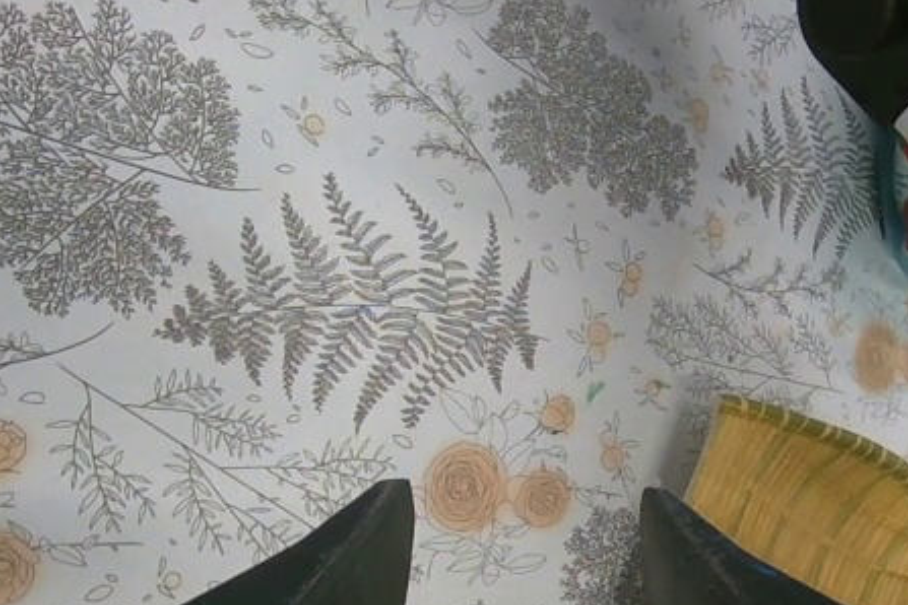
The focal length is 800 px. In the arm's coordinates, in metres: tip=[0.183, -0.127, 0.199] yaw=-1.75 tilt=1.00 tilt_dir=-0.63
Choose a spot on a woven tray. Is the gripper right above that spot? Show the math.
Woven tray: pixel (819, 502)
Where the gripper would land: (259, 449)
Offset right in the picture ≈ 0.303 m
Offset up in the picture ≈ -0.040 m
Picture right, in the arm's axes = (cos(yaw), sin(yaw)) = (cos(-1.75), sin(-1.75)) = (-0.178, -0.984)
Picture up, in the arm's axes = (-sin(yaw), cos(yaw)) = (0.984, -0.178)
Move = offset right × picture right + offset up × picture up = 0.303 × (-0.178, -0.984) + (-0.040) × (0.984, -0.178) = (-0.093, -0.291) m
Target = tip + move = (0.183, -0.127) + (-0.093, -0.291) = (0.090, -0.418) m
Length of the move = √((-0.093)² + (-0.291)²) = 0.305 m
Lined up (within 0.02 m)? 0.305 ≥ 0.02, so no
